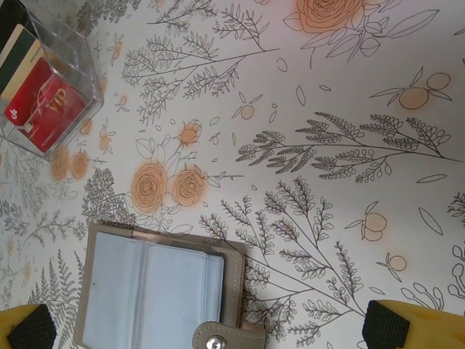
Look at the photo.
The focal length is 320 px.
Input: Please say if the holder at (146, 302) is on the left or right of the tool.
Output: left
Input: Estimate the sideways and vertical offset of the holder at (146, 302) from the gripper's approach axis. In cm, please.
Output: left 4.3 centimeters, down 9.3 centimeters
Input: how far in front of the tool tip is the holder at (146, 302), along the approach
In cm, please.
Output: 10.4 centimeters
